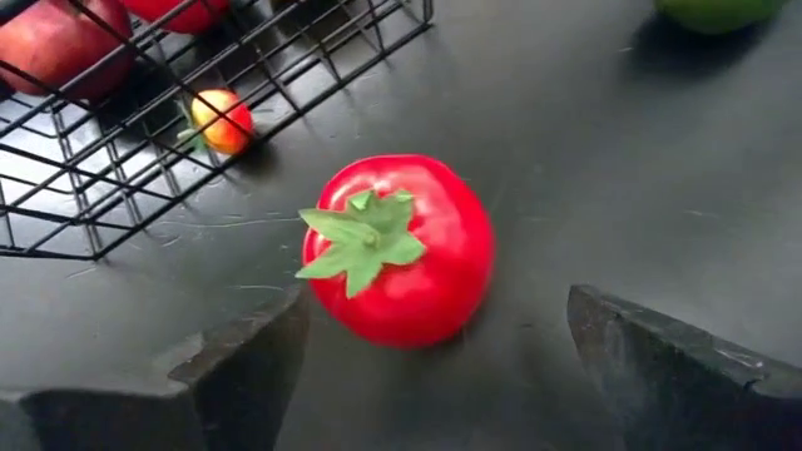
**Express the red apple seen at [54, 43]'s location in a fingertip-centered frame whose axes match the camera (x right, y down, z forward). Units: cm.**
(-19.6, -11.8, 10.4)

